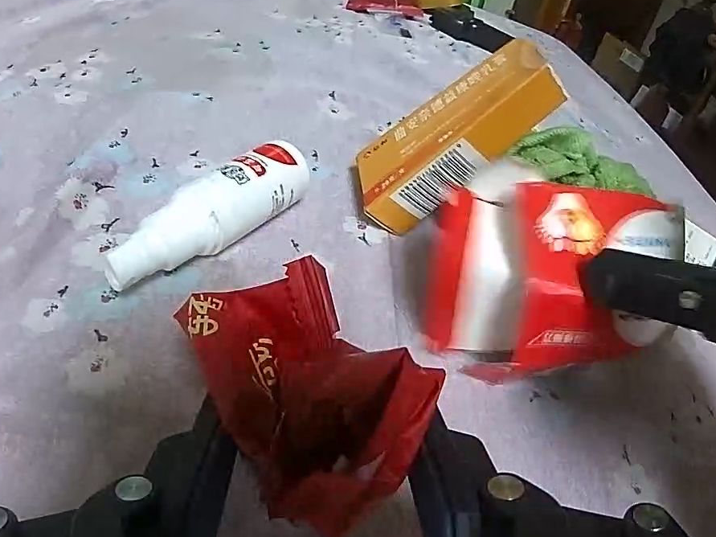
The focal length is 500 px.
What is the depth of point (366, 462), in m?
0.089
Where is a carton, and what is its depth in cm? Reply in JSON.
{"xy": [533, 278], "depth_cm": 15.3}
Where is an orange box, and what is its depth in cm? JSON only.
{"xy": [460, 141], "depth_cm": 19.5}
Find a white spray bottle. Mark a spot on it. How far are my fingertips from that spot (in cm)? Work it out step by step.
Where the fingertips would meet: pixel (318, 394), depth ~ 13.1 cm
White spray bottle: pixel (219, 214), depth ~ 18.4 cm
Ahead = object depth - fingertip depth = 18.4 - 13.1 = 5.3 cm
Right of the fingertips ~ -3.8 cm
Down from the fingertips ~ -5.4 cm
Total distance = sqrt(ahead**2 + right**2 + down**2) = sqrt(5.3**2 + (-3.8)**2 + (-5.4)**2) = 8.5 cm
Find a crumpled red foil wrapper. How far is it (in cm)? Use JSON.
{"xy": [316, 399], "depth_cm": 9.9}
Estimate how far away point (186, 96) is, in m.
0.286
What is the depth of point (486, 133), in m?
0.192
